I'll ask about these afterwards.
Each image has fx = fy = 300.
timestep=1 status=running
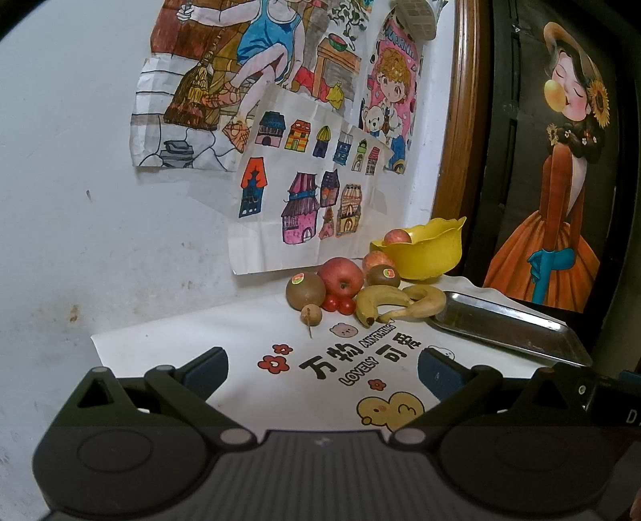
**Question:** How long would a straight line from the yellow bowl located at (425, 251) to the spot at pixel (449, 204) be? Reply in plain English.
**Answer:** Roughly 27.1 cm in a straight line.

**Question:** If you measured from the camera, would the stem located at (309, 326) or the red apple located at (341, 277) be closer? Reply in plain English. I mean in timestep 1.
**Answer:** the stem

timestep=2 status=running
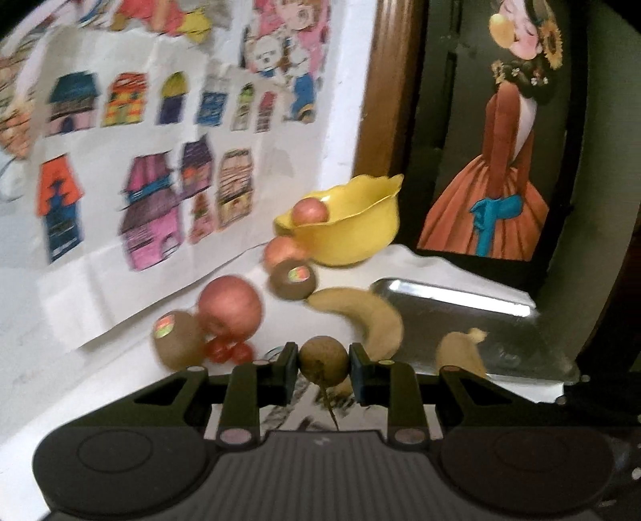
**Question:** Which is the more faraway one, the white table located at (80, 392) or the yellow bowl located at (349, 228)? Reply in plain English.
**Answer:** The yellow bowl is deeper.

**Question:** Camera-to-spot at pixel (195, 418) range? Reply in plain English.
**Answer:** The depth is 7.4 cm.

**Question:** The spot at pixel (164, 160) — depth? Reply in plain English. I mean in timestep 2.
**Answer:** It's 24.5 cm away.

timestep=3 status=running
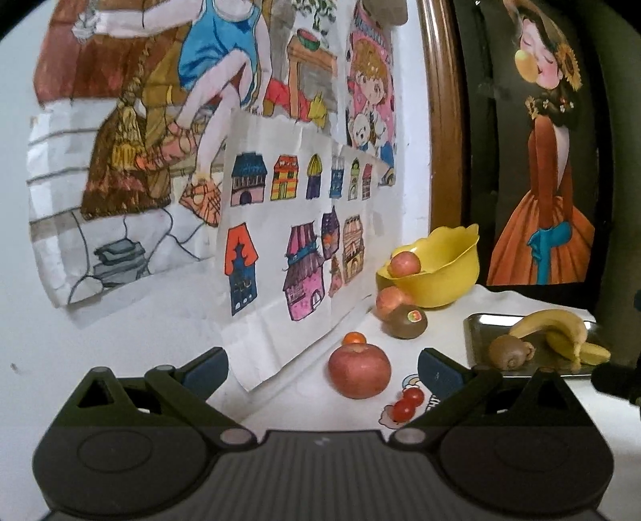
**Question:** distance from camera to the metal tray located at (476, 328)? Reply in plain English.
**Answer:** I'd estimate 47.1 cm.

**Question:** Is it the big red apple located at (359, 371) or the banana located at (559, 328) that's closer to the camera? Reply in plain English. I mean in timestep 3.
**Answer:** The big red apple, by the look of it.

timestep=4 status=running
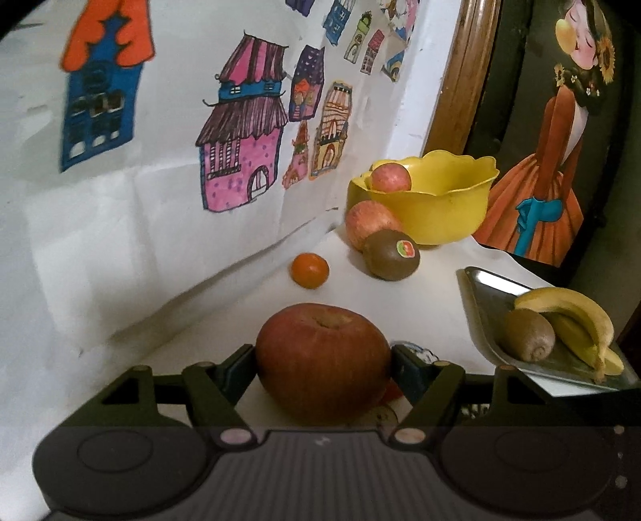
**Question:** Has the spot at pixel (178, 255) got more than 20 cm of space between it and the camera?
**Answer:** no

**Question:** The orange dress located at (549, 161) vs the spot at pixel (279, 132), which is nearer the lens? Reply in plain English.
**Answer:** Should be the spot at pixel (279, 132).

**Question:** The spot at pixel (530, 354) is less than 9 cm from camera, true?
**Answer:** no

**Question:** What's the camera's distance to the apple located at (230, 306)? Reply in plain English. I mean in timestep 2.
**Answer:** Looks like 27.8 cm.

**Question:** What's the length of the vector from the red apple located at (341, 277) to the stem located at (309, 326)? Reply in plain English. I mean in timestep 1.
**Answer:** 10.1 cm

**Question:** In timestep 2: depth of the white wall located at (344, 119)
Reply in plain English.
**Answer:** About 58.5 cm from the camera.

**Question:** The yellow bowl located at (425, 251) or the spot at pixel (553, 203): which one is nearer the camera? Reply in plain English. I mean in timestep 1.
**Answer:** The yellow bowl located at (425, 251) is closest.

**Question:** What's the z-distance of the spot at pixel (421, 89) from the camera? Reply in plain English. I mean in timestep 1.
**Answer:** That's 65.6 cm.

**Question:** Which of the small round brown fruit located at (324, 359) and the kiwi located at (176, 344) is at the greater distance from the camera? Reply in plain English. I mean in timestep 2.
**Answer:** My answer is the kiwi.

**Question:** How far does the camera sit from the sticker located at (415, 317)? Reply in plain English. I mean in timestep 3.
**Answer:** The depth is 44.3 cm.

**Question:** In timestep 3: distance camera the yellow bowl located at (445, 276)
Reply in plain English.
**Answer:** The camera is 48.6 cm from the yellow bowl located at (445, 276).

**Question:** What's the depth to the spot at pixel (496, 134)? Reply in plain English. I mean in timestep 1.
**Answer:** Depth: 80.3 cm.

